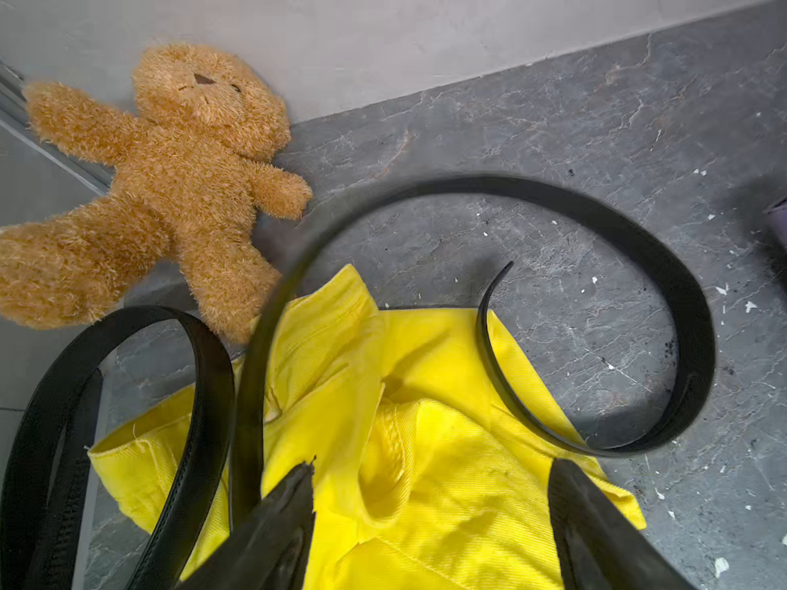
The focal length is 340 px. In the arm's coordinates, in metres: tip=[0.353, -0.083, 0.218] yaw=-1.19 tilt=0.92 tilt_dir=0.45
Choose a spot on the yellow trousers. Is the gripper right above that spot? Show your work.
Yellow trousers: pixel (421, 424)
Going straight down, the gripper lands at: (454, 476)
Offset right in the image ~ -0.024 m
Offset up in the image ~ 0.032 m
Image right, in the arm's axes = (cos(yaw), sin(yaw)) = (cos(-1.19), sin(-1.19)) = (0.372, -0.928)
Image up, in the arm's axes = (-sin(yaw), cos(yaw)) = (0.928, 0.372)
Move = offset right * image right + offset up * image up = -0.024 * (0.372, -0.928) + 0.032 * (0.928, 0.372) = (0.021, 0.034) m
New position = tip + move = (0.353, -0.083) + (0.021, 0.034) = (0.374, -0.049) m
Distance to move = sqrt(0.021**2 + 0.034**2) = 0.040 m
Lined up (within 0.02 m)? 0.040 >= 0.02, so no
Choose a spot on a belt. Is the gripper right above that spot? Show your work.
Belt: pixel (685, 297)
Going straight down, the gripper lands at: (454, 476)
Offset right in the image ~ 0.209 m
Offset up in the image ~ 0.133 m
Image right, in the arm's axes = (cos(yaw), sin(yaw)) = (cos(-1.19), sin(-1.19)) = (0.372, -0.928)
Image up, in the arm's axes = (-sin(yaw), cos(yaw)) = (0.928, 0.372)
Move = offset right * image right + offset up * image up = 0.209 * (0.372, -0.928) + 0.133 * (0.928, 0.372) = (0.201, -0.144) m
New position = tip + move = (0.353, -0.083) + (0.201, -0.144) = (0.554, -0.227) m
Distance to move = sqrt(0.201**2 + (-0.144)**2) = 0.247 m
Lined up (within 0.02 m)? 0.247 >= 0.02, so no
